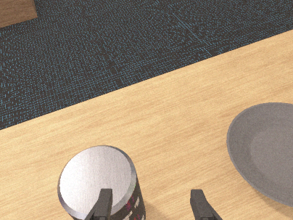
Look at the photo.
Has pixel 22,109 got more than 3m of space between it and the camera? Answer: no
Depth reading at the can located at 99,175 (metres)? Digits only. Answer: 0.23
Does pixel 1,51 lie farther from the camera than pixel 17,211? Answer: yes
